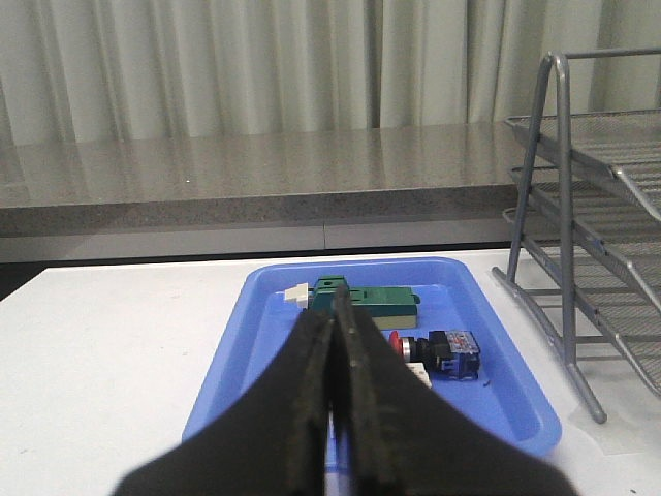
What is the Euclidean distance between point 228,110 and point 76,235?
A: 622 millimetres
B: 975 millimetres
C: 1528 millimetres
D: 397 millimetres
A
What's the depth of point 453,459 in this frame?
A: 96 millimetres
B: 149 millimetres
C: 62 millimetres
D: 40 millimetres
C
Taking depth into account, what's the distance between point 453,459 and point 451,455?
1 millimetre
